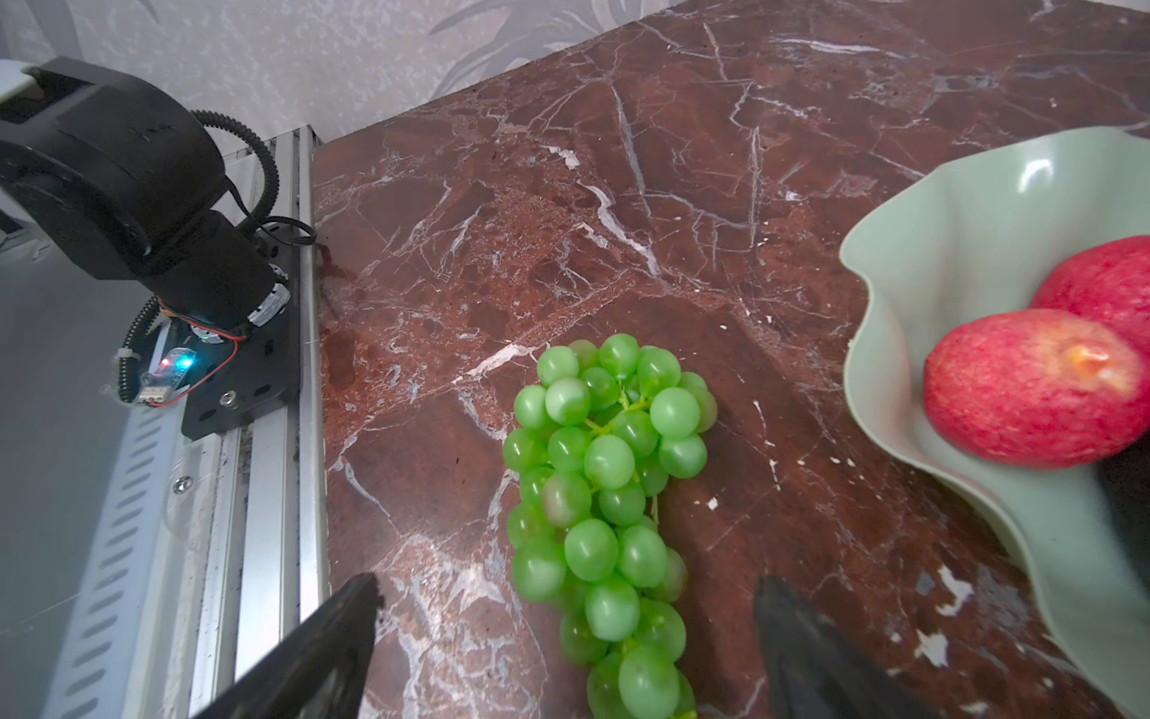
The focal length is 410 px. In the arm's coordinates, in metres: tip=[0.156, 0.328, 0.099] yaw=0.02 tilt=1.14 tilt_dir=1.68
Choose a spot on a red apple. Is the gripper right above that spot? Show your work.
Red apple: at (1036, 385)
Where the gripper would land: (583, 623)
Offset right in the image: about 0.164 m
Offset up in the image: about 0.062 m
Image right, in the arm's axes = (cos(yaw), sin(yaw)) = (cos(0.02), sin(0.02)) = (1.000, 0.020)
Image up, in the arm's axes = (-sin(yaw), cos(yaw)) = (-0.020, 1.000)
Move = offset right * image right + offset up * image up = 0.164 * (1.000, 0.020) + 0.062 * (-0.020, 1.000) = (0.163, 0.065) m
New position = tip + move = (0.156, 0.328) + (0.163, 0.065) = (0.319, 0.393) m
Distance to move = sqrt(0.163^2 + 0.065^2) = 0.175 m
Lined up (within 0.02 m)? 0.175 >= 0.02, so no
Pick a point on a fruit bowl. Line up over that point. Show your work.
Fruit bowl: at (960, 245)
Where the gripper would land: (583, 623)
Offset right in the image: about 0.180 m
Offset up in the image: about 0.132 m
Image right, in the arm's axes = (cos(yaw), sin(yaw)) = (cos(0.02), sin(0.02)) = (1.000, 0.020)
Image up, in the arm's axes = (-sin(yaw), cos(yaw)) = (-0.020, 1.000)
Move = offset right * image right + offset up * image up = 0.180 * (1.000, 0.020) + 0.132 * (-0.020, 1.000) = (0.177, 0.136) m
New position = tip + move = (0.156, 0.328) + (0.177, 0.136) = (0.333, 0.464) m
Distance to move = sqrt(0.177^2 + 0.136^2) = 0.223 m
Lined up before the move (within 0.02 m)? 0.223 >= 0.02, so no
